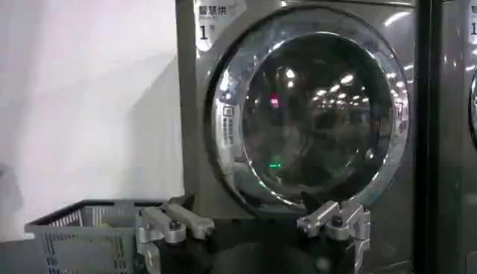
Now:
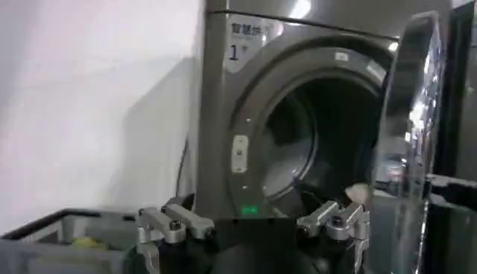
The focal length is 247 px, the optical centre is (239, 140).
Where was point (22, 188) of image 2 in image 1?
[46, 185]
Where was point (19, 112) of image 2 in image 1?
[36, 117]
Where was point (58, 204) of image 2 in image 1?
[78, 196]
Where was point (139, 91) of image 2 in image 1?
[139, 87]
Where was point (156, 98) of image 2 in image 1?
[157, 92]
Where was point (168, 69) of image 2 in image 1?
[165, 64]
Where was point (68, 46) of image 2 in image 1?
[72, 52]
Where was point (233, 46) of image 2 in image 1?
[202, 27]
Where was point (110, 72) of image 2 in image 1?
[112, 72]
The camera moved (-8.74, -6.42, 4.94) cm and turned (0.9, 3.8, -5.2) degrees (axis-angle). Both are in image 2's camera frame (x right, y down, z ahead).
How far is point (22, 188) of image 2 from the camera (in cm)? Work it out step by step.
Match in image 1: (46, 185)
Lens distortion: small
Corrected for the turn = (46, 185) rotated by (-0.9, -3.8, 5.2) degrees = (14, 172)
Shift in y = 172 − 188 = -16 px
Pixels from centre = 172 − 140 = 32 px
Depth = (focal length × move down − pixels from centre × move ahead) ÷ shift = (247 × (-6.42) − 32 × 4.94) ÷ (-16) = (-1585.74 − 158.08) ÷ (-16) = -1743.82 ÷ (-16) = 109.0 cm
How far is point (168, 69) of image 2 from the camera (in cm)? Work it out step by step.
Match in image 1: (165, 64)
Lens distortion: small
Corrected for the turn = (165, 64) rotated by (-0.9, -3.8, 5.2) degrees = (154, 59)
Shift in x = 154 − 168 = -14 px
Pixels from centre = 154 − 239 = -85 px
Depth = (focal length × move right − pixels from centre × move ahead) ÷ shift = (247 × (-8.74) − (-85) × 4.94) ÷ (-14) = (-2158.78 − (-419.9)) ÷ (-14) = -1738.88 ÷ (-14) = 124.2 cm
